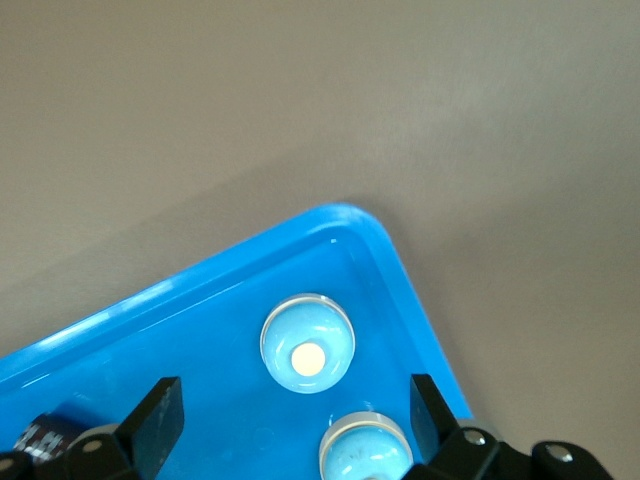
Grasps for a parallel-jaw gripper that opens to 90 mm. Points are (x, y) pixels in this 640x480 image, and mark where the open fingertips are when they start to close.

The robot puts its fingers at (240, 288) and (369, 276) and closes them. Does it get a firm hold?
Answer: No

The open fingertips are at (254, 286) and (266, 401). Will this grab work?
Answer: No

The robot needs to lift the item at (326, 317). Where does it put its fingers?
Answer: [[244, 335], [370, 341]]

